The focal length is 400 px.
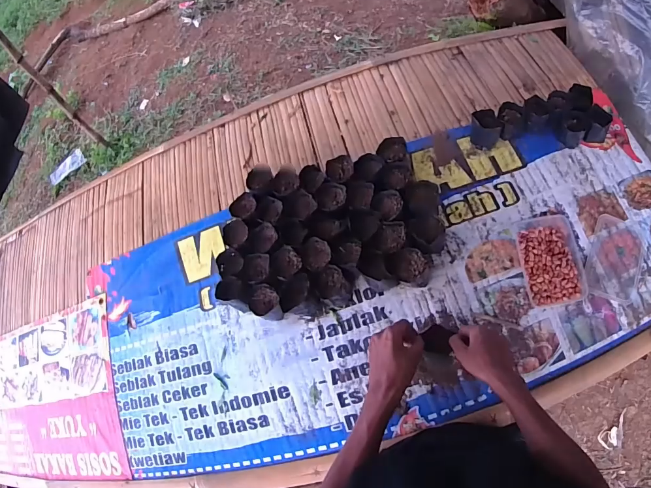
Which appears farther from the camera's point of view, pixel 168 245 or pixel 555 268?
pixel 168 245

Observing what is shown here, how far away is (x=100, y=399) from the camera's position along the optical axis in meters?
0.845

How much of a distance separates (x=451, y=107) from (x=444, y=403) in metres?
0.643

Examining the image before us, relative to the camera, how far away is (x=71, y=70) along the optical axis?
3.872m

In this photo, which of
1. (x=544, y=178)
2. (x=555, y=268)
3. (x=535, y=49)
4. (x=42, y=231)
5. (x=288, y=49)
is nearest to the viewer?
(x=555, y=268)

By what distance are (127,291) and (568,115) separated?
3.647ft

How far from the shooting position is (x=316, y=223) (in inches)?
30.71

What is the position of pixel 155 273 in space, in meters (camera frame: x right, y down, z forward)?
(-0.414, 0.076, 0.912)

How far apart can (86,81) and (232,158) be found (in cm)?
375.7

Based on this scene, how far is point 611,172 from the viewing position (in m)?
0.699

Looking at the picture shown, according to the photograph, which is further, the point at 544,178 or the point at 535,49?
the point at 535,49

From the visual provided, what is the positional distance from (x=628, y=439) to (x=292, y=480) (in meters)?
1.287

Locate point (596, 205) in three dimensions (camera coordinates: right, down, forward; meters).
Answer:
(0.553, -0.073, 0.686)

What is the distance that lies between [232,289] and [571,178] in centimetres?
72.9

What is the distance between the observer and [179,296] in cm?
88.2

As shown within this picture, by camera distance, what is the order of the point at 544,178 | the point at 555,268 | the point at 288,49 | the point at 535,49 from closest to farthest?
the point at 555,268, the point at 544,178, the point at 535,49, the point at 288,49

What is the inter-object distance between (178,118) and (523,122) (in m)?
2.408

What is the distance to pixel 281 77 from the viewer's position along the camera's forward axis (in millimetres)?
2420

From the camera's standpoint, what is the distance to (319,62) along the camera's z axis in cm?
233.1

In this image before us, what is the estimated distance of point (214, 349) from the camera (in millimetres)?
802

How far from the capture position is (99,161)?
2599 millimetres

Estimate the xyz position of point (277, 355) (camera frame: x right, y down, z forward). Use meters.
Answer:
(-0.098, 0.216, 0.757)

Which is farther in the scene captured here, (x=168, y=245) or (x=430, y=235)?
(x=168, y=245)
